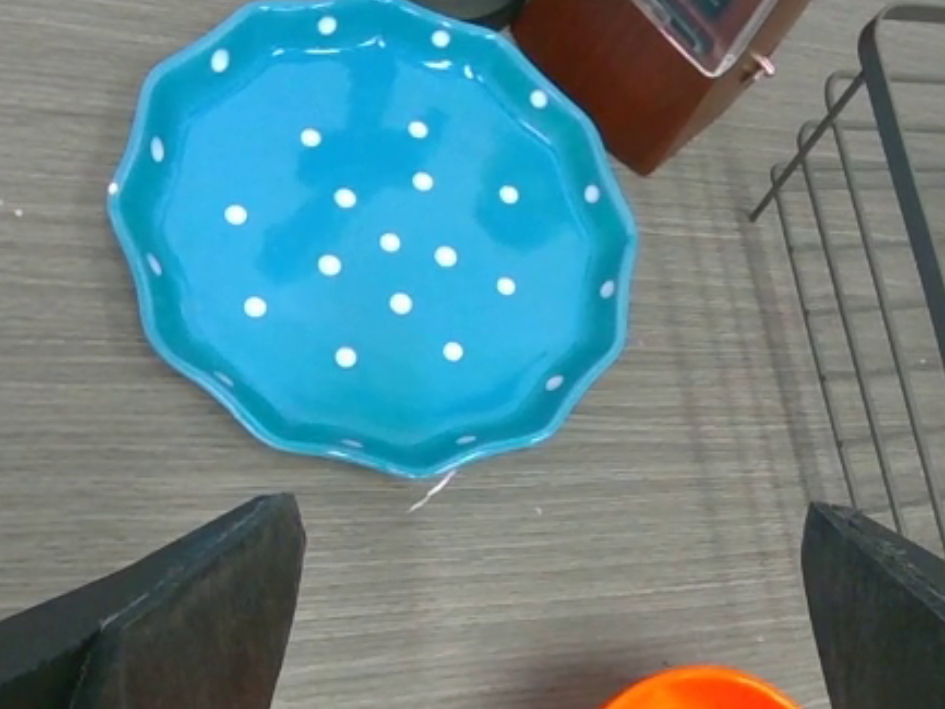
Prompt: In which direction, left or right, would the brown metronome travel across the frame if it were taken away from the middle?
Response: right

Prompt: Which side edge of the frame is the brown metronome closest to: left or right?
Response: right

